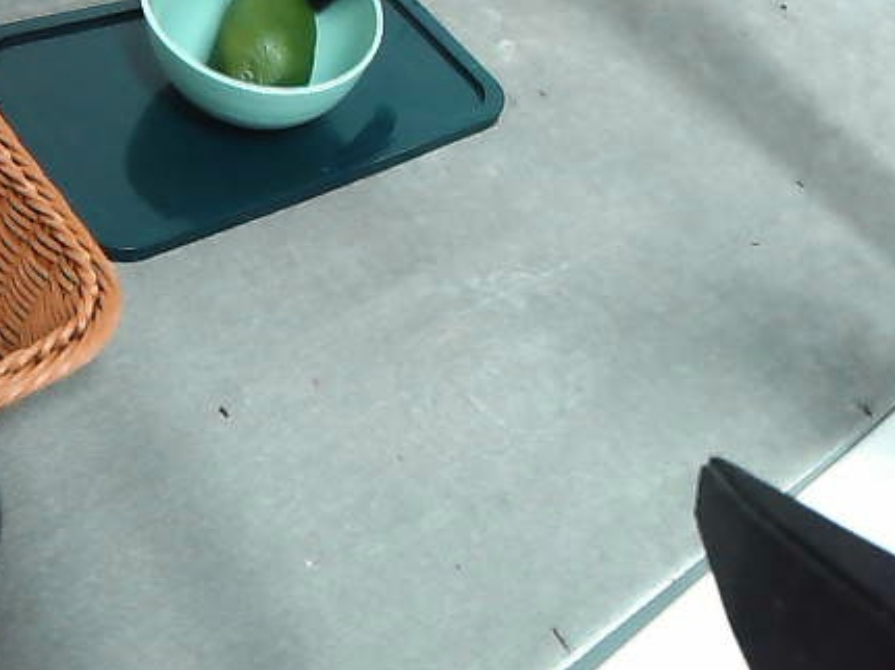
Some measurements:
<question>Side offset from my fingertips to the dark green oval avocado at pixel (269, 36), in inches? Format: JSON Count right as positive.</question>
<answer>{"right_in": -1.7}</answer>
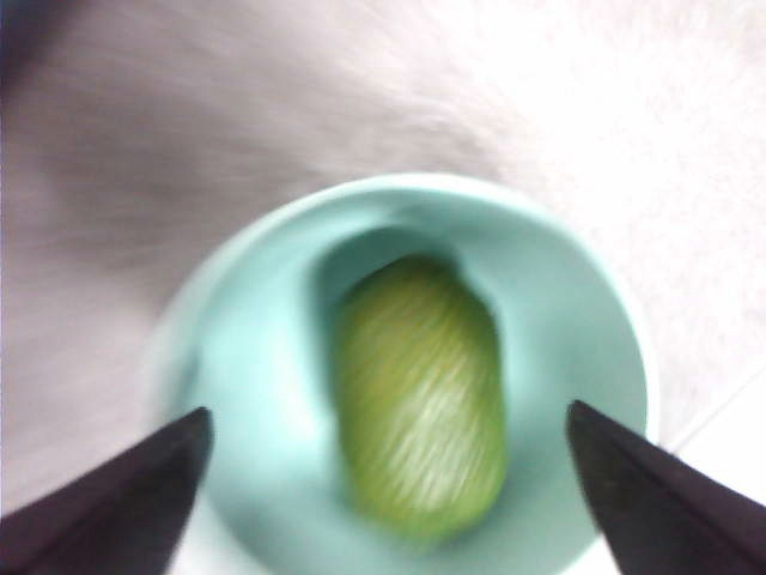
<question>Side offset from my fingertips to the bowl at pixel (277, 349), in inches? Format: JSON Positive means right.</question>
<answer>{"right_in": -1.5}</answer>
